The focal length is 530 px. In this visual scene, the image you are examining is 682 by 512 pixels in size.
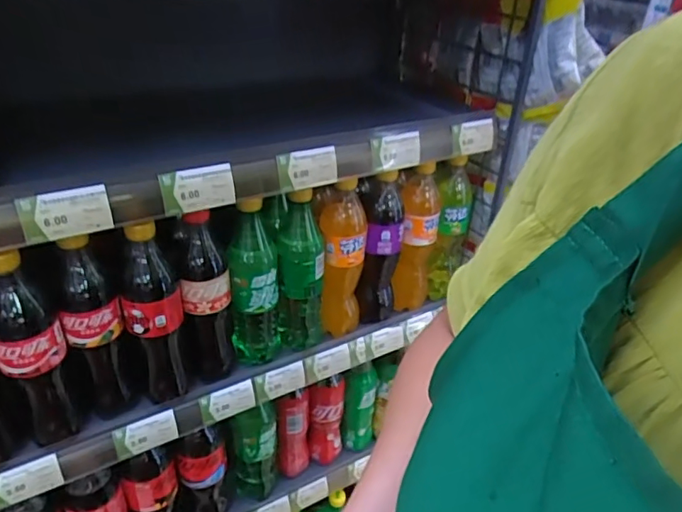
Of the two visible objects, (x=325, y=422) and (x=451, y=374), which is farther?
(x=325, y=422)

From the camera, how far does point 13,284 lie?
1.630 ft

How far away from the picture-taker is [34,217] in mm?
452

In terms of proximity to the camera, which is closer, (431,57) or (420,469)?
(420,469)

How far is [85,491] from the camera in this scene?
672 mm

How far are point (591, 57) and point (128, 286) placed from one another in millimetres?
616

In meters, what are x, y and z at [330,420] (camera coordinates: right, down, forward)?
(-0.017, 0.279, 0.897)

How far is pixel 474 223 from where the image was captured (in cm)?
83.7

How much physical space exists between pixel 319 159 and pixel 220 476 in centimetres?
50.5

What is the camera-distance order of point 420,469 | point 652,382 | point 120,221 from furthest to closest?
point 120,221 > point 420,469 > point 652,382

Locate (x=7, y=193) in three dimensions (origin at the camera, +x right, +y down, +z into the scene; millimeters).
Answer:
(-279, -52, 441)

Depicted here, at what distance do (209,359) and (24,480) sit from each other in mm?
234

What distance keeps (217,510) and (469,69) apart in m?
0.78

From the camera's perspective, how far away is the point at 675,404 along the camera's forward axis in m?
0.17

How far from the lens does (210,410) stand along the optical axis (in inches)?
26.68

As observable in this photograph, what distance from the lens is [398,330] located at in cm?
81.8

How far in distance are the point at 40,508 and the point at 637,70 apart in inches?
29.82

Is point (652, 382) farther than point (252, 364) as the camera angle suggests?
No

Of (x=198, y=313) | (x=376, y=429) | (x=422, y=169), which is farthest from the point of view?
(x=376, y=429)

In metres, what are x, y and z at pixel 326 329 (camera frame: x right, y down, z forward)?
(-0.022, 0.110, 0.788)

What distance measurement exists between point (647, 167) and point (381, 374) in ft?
2.46

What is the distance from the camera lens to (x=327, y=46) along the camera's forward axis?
0.78 meters

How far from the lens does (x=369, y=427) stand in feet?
3.15
